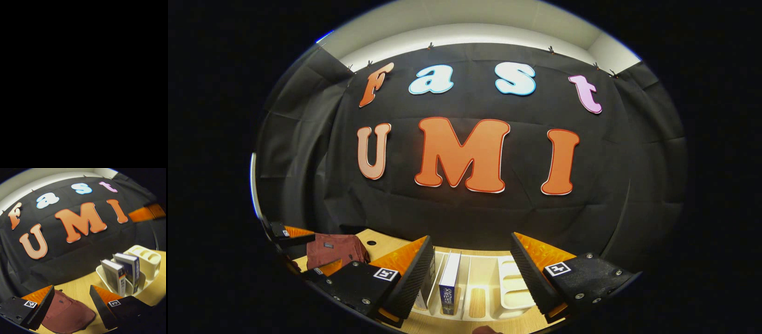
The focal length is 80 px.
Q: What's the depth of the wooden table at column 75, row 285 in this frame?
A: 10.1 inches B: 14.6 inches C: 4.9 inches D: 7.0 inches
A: B
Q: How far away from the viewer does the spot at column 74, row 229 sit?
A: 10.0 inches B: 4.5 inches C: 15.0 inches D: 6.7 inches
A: C
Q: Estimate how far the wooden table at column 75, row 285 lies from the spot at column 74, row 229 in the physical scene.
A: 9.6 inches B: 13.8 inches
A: B
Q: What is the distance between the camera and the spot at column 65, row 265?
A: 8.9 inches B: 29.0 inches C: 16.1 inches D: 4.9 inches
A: C
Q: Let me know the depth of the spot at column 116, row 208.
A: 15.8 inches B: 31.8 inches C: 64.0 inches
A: A
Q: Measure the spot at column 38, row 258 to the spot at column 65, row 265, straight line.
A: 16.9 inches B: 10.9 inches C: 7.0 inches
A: C
